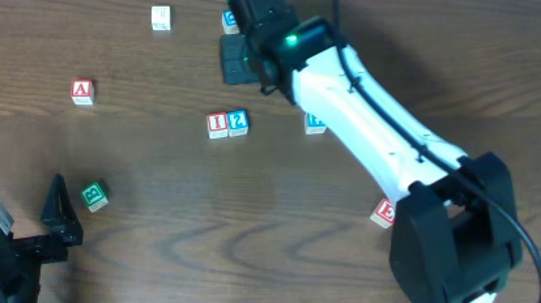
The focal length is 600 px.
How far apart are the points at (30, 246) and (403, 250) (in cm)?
40.4
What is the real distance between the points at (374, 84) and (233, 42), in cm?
26.2
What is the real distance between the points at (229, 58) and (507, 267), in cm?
41.4
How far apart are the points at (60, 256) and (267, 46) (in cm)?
34.6
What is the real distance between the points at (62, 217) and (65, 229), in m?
0.016
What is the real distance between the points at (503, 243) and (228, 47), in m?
0.411
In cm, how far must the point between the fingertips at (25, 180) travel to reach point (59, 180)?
5.2
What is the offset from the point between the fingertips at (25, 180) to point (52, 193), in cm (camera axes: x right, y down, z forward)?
4.6, 1.3, -4.2
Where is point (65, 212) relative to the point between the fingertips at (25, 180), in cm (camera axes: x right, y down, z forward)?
5.5, 3.8, -1.8
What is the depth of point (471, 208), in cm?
52.9
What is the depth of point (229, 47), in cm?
76.8
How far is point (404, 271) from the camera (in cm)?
52.0
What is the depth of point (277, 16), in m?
0.647
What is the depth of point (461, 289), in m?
0.493
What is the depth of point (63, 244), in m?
0.725
